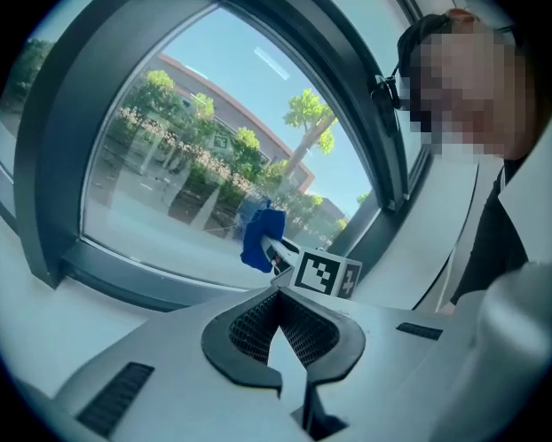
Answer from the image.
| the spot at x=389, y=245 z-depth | 49.6 cm |
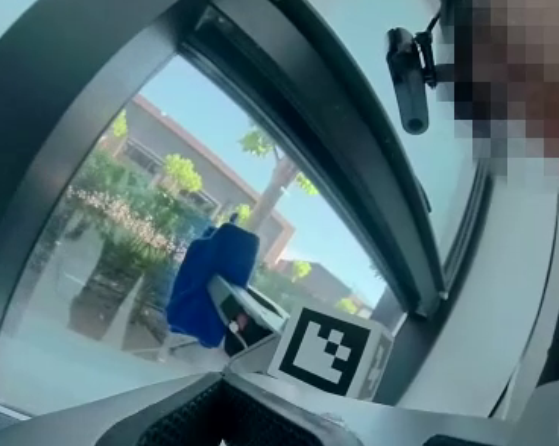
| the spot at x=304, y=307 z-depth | 16.8 cm |
